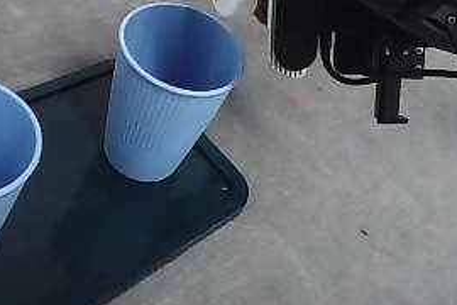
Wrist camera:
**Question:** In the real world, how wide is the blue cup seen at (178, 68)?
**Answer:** ~7.1 cm

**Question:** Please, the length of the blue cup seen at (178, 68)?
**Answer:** ~12.3 cm

